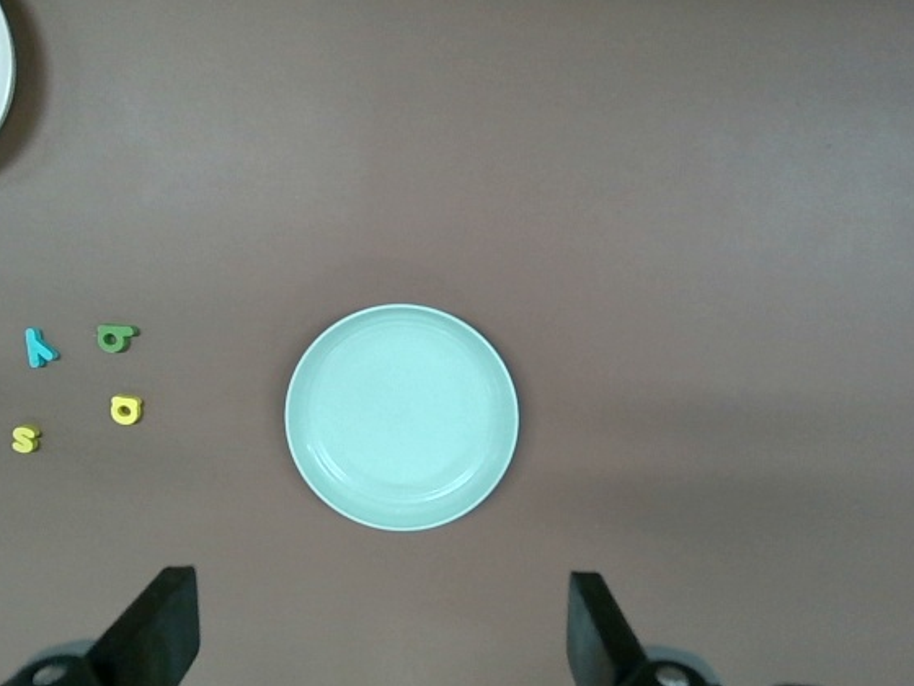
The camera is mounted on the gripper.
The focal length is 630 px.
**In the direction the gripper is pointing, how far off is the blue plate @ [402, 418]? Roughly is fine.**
39 centimeters

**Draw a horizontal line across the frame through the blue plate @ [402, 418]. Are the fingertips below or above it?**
below

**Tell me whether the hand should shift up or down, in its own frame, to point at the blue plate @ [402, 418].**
down

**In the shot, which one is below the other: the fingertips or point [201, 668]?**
point [201, 668]

